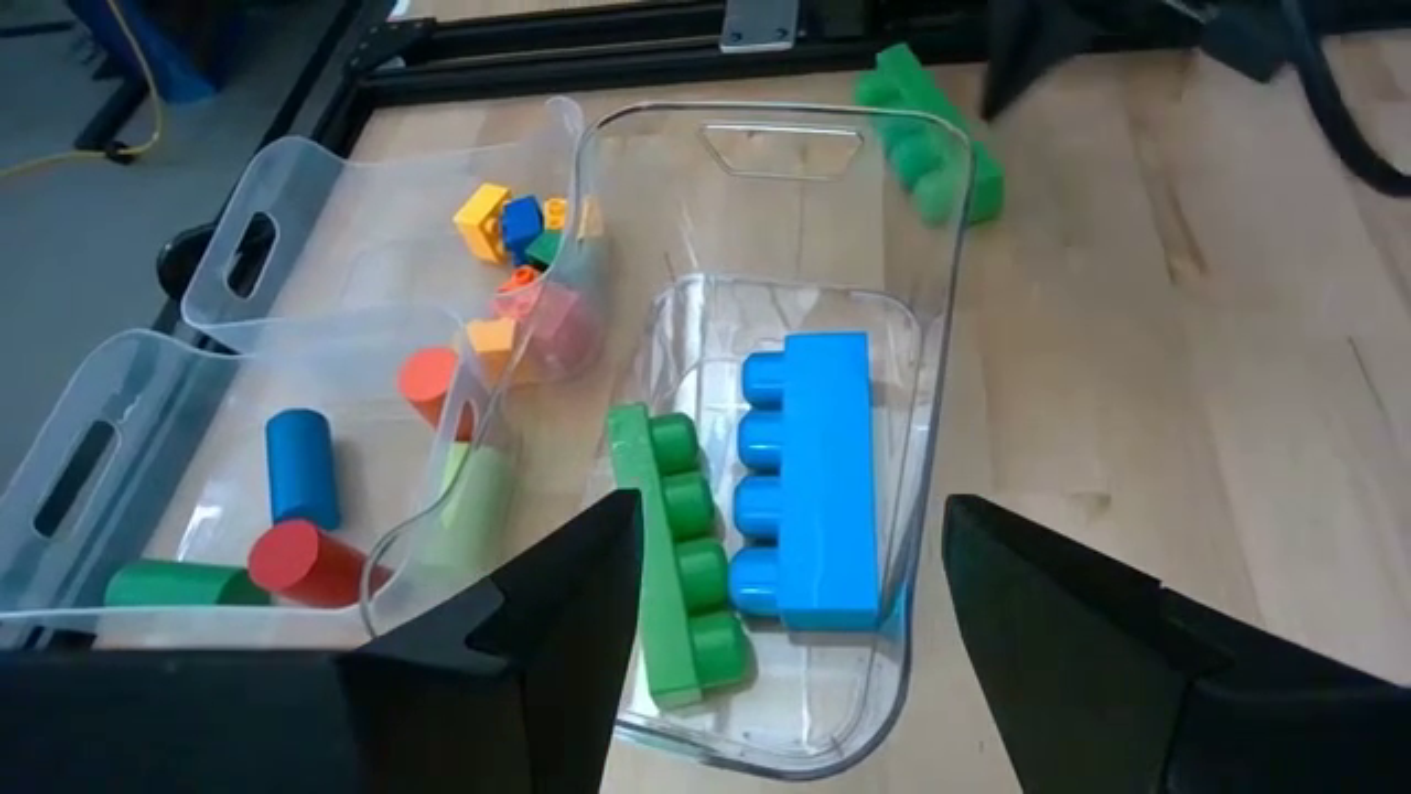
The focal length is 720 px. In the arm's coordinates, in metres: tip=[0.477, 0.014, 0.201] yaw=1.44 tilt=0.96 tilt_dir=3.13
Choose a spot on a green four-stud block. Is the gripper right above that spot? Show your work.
Green four-stud block: at (688, 625)
Spot straight below the gripper: (830, 746)
Offset right in the image: about -0.049 m
Offset up in the image: about 0.039 m
Image right, in the arm's axes = (cos(yaw), sin(yaw)) = (cos(1.44), sin(1.44)) = (0.130, 0.991)
Image up, in the arm's axes = (-sin(yaw), cos(yaw)) = (-0.991, 0.130)
Move = offset right * image right + offset up * image up = -0.049 * (0.130, 0.991) + 0.039 * (-0.991, 0.130) = (-0.045, -0.043) m
Goal = tip + move = (0.477, 0.014) + (-0.045, -0.043) = (0.432, -0.029) m
Distance to move = sqrt((-0.045)^2 + (-0.043)^2) = 0.062 m
Lined up (within 0.02 m)? 0.062 >= 0.02, so no
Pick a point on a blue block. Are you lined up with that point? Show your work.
Blue block: at (805, 499)
Spot straight below the gripper: (830, 746)
Offset right in the image: about -0.001 m
Offset up in the image: about 0.086 m
Image right, in the arm's axes = (cos(yaw), sin(yaw)) = (cos(1.44), sin(1.44)) = (0.130, 0.991)
Image up, in the arm's axes = (-sin(yaw), cos(yaw)) = (-0.991, 0.130)
Move = offset right * image right + offset up * image up = -0.001 * (0.130, 0.991) + 0.086 * (-0.991, 0.130) = (-0.085, 0.010) m
Goal = tip + move = (0.477, 0.014) + (-0.085, 0.010) = (0.392, 0.024) m
Distance to move = sqrt((-0.085)^2 + 0.010^2) = 0.086 m
Lined up (within 0.02 m)? 0.086 >= 0.02, so no
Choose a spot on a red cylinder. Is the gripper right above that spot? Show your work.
Red cylinder: at (305, 565)
Spot straight below the gripper: (830, 746)
Offset right in the image: about -0.200 m
Offset up in the image: about 0.059 m
Image right, in the arm's axes = (cos(yaw), sin(yaw)) = (cos(1.44), sin(1.44)) = (0.130, 0.991)
Image up, in the arm's axes = (-sin(yaw), cos(yaw)) = (-0.991, 0.130)
Move = offset right * image right + offset up * image up = -0.200 * (0.130, 0.991) + 0.059 * (-0.991, 0.130) = (-0.084, -0.191) m
Goal = tip + move = (0.477, 0.014) + (-0.084, -0.191) = (0.393, -0.177) m
Distance to move = sqrt((-0.084)^2 + (-0.191)^2) = 0.209 m
Lined up (within 0.02 m)? 0.209 >= 0.02, so no
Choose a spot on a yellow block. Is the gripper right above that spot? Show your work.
Yellow block: at (477, 217)
Spot straight below the gripper: (830, 746)
Offset right in the image: about -0.176 m
Offset up in the image: about 0.274 m
Image right, in the arm's axes = (cos(yaw), sin(yaw)) = (cos(1.44), sin(1.44)) = (0.130, 0.991)
Image up, in the arm's axes = (-sin(yaw), cos(yaw)) = (-0.991, 0.130)
Move = offset right * image right + offset up * image up = -0.176 * (0.130, 0.991) + 0.274 * (-0.991, 0.130) = (-0.294, -0.139) m
Goal = tip + move = (0.477, 0.014) + (-0.294, -0.139) = (0.183, -0.125) m
Distance to move = sqrt((-0.294)^2 + (-0.139)^2) = 0.325 m
Lined up (within 0.02 m)? 0.325 >= 0.02, so no
